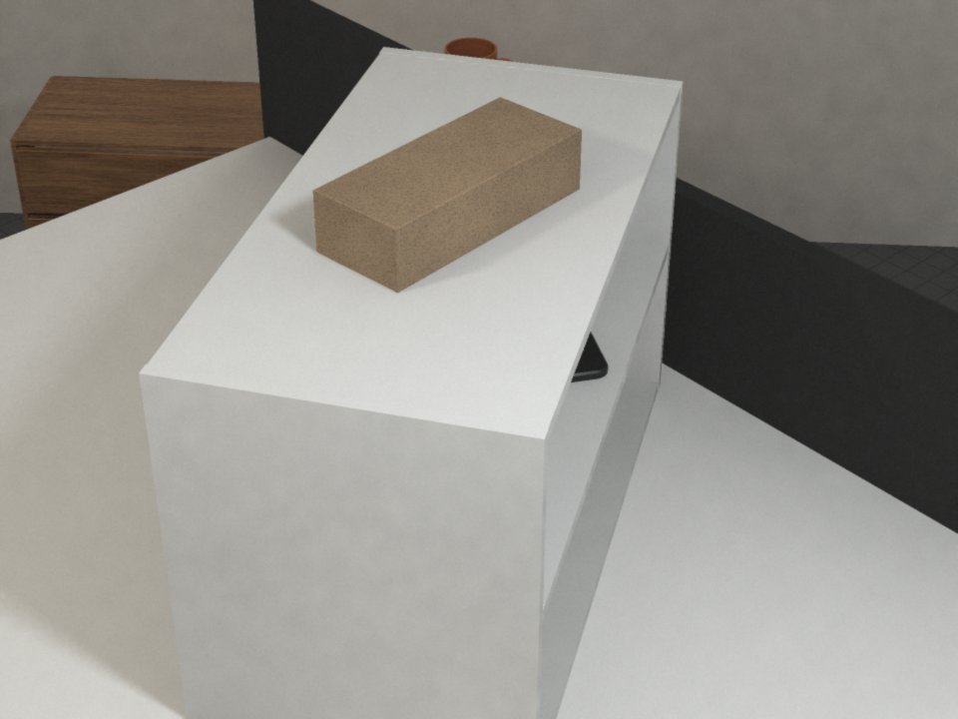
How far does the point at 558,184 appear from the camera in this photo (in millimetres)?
1193

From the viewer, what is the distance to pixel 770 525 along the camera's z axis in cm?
137.3

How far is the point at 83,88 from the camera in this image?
8.259 ft

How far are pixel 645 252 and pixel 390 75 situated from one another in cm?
25.8

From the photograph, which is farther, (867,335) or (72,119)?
(72,119)

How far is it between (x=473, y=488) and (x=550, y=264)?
0.637 feet

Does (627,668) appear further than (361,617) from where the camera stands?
Yes

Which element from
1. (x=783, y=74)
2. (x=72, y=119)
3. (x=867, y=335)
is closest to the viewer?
(x=867, y=335)

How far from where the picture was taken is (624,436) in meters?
1.454

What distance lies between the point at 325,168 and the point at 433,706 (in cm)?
39.7

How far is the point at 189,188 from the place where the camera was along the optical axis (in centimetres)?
183.2

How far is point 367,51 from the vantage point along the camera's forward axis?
1722 mm

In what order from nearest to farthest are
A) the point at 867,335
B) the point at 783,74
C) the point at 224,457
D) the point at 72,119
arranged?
the point at 224,457
the point at 867,335
the point at 72,119
the point at 783,74

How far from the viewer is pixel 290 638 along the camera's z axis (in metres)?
1.124

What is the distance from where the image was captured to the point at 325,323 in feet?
3.527

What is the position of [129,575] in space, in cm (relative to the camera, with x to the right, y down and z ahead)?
(-27.3, 16.9, 132.4)

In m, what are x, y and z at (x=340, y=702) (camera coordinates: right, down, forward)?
(-0.093, 0.232, 1.147)

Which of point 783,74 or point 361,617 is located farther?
point 783,74

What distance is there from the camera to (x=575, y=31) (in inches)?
119.22

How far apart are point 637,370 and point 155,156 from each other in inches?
42.29

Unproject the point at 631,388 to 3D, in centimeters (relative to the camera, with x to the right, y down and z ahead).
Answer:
(13.6, 2.6, 151.1)

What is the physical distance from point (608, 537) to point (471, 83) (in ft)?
1.242

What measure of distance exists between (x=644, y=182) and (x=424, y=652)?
0.377 meters
